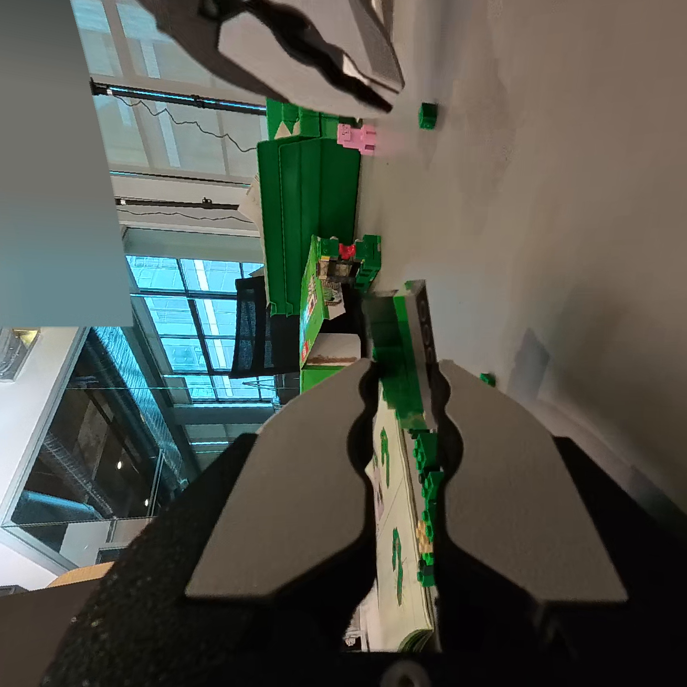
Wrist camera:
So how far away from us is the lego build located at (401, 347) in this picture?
~0.133 meters

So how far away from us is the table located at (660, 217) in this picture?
~0.085 meters

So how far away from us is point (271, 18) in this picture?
~0.237 meters

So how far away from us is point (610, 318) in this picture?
~0.097 meters

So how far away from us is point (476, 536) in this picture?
~0.066 meters

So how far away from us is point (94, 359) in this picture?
~4.621 meters

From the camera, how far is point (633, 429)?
~0.087 meters

